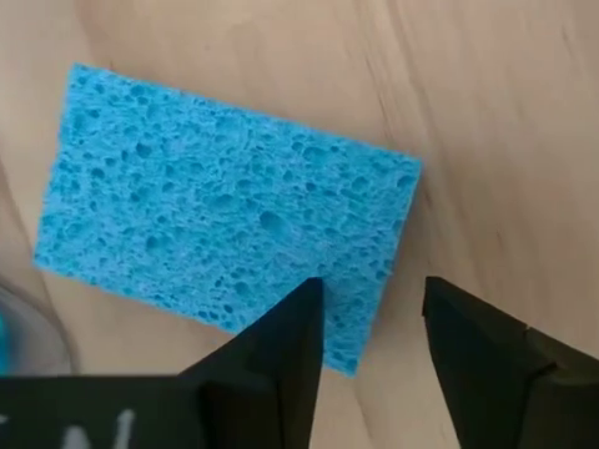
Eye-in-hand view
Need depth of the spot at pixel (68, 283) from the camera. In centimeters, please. 14.8
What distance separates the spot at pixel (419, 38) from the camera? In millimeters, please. 115
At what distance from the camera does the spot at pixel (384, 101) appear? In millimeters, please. 119
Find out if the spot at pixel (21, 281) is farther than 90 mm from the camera Yep.
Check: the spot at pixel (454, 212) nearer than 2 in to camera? Nope.
